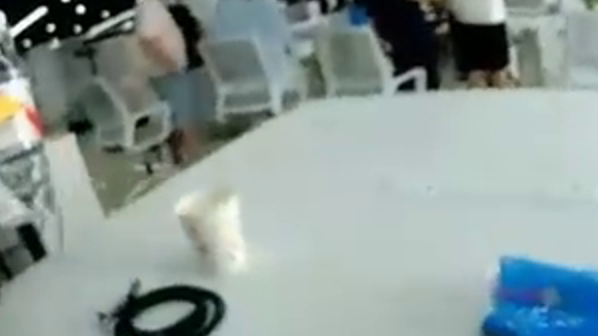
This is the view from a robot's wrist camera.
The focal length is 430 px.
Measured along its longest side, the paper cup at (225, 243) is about 4 in.
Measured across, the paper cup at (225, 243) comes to 2 in.
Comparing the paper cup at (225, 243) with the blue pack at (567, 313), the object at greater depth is the paper cup.
